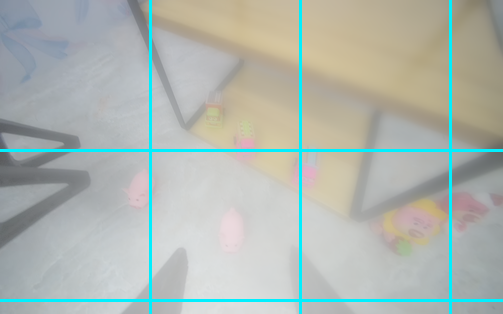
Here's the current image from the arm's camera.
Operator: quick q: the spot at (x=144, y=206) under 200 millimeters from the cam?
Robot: No.
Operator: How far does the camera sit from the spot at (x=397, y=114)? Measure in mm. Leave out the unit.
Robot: 114
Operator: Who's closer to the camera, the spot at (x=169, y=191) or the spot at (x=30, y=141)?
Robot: spot at (x=169, y=191)
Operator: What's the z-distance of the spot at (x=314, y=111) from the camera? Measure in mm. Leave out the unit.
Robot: 326
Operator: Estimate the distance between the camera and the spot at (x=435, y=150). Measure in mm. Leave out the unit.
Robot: 299
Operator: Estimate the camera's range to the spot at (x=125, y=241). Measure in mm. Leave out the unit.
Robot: 233
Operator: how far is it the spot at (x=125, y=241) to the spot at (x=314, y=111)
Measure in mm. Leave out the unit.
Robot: 356
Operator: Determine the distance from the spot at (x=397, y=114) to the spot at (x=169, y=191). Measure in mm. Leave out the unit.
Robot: 267
